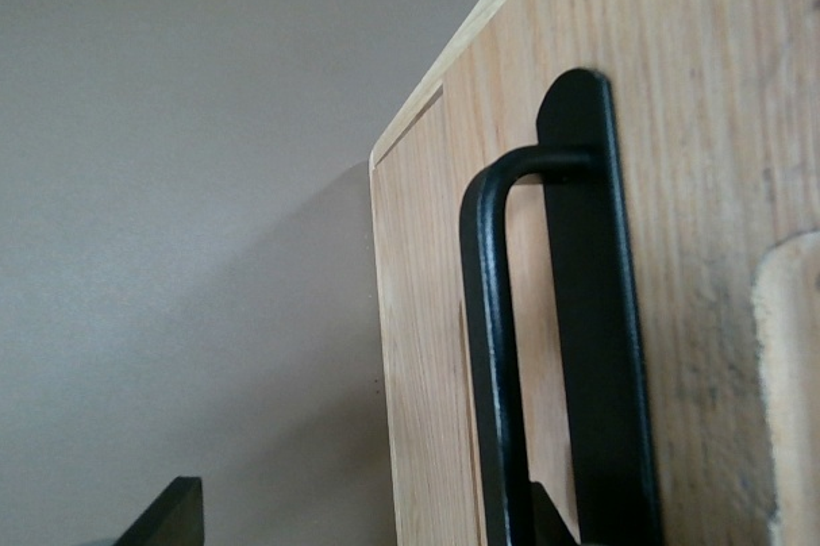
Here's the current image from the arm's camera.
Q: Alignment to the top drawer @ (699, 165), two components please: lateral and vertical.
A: 73 mm right / 87 mm up
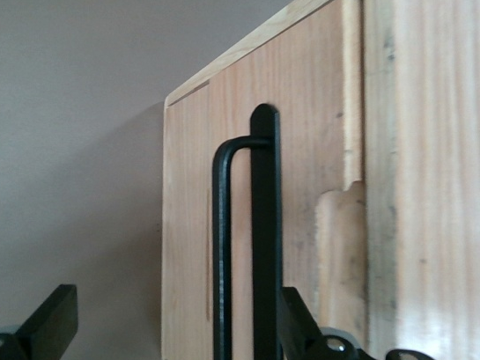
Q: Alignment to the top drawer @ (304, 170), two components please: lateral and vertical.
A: 61 mm right / 49 mm up
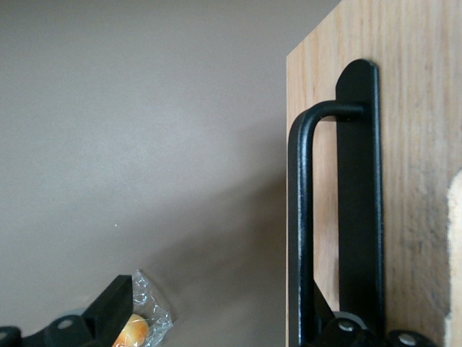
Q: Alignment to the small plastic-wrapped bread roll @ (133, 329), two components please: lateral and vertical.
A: 103 mm left / 149 mm down
